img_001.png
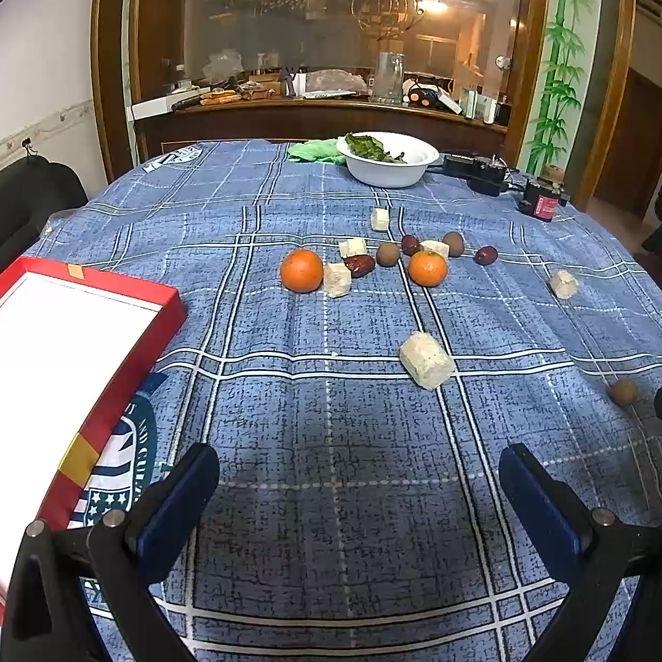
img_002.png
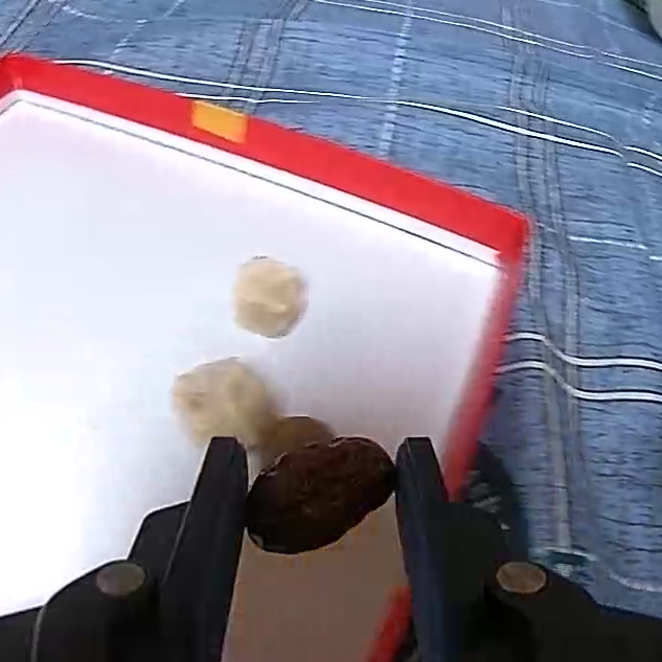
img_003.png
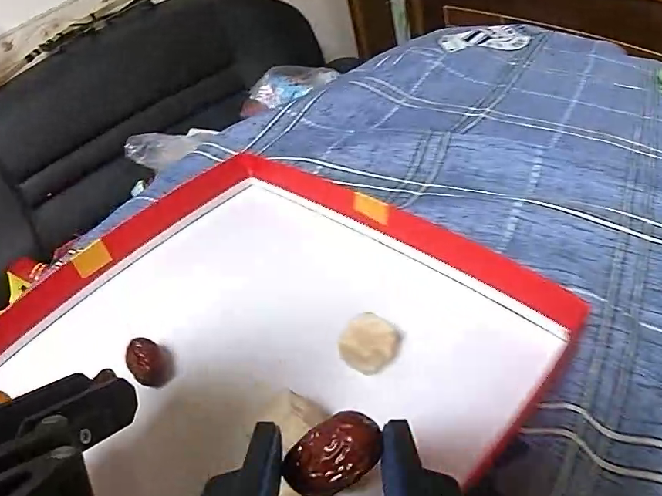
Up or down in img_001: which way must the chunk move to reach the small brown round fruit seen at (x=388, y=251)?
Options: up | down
up
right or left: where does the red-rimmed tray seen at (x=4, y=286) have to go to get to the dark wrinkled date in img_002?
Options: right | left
right
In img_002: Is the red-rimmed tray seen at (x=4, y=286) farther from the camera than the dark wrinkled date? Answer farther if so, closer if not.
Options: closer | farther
farther
